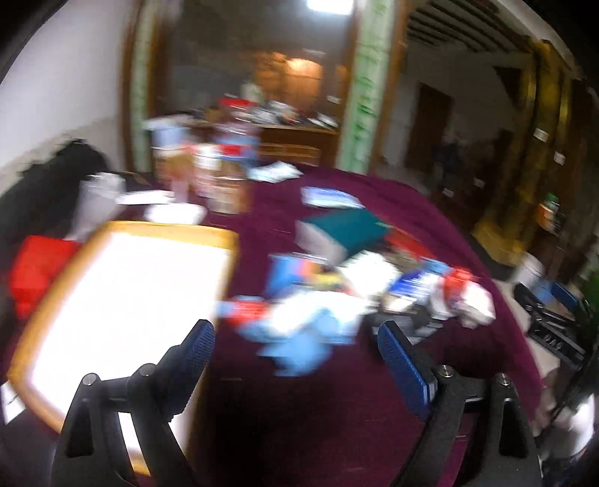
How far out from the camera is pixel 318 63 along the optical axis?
1.007 meters

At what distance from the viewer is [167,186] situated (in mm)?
470

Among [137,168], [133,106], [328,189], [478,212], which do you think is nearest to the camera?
[328,189]

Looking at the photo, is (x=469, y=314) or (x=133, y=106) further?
(x=133, y=106)

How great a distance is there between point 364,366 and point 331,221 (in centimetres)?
23.0

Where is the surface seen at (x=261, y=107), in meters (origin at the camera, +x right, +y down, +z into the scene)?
(-0.201, -0.889, 1.135)

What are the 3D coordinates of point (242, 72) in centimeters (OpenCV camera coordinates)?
(-33.8, -116.6, 105.8)

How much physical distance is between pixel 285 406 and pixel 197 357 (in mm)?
146

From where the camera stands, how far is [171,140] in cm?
41.8

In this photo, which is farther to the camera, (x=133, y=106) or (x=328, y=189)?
(x=133, y=106)

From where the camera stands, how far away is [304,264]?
0.333 metres

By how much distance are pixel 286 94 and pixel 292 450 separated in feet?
5.098

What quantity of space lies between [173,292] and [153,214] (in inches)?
9.88

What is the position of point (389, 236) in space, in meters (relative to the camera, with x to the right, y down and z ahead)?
(0.185, -0.042, 0.425)

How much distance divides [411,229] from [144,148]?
5.700 feet

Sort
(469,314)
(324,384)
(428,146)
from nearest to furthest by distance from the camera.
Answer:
(324,384) < (469,314) < (428,146)

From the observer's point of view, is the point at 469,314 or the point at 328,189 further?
the point at 328,189

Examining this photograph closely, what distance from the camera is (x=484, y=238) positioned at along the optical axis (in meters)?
1.694

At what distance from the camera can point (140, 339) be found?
0.671ft

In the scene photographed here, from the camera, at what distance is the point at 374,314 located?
0.862 feet

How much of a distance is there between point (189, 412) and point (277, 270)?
0.709ft

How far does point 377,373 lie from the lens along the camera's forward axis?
225 mm

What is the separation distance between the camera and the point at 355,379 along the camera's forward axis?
218 mm
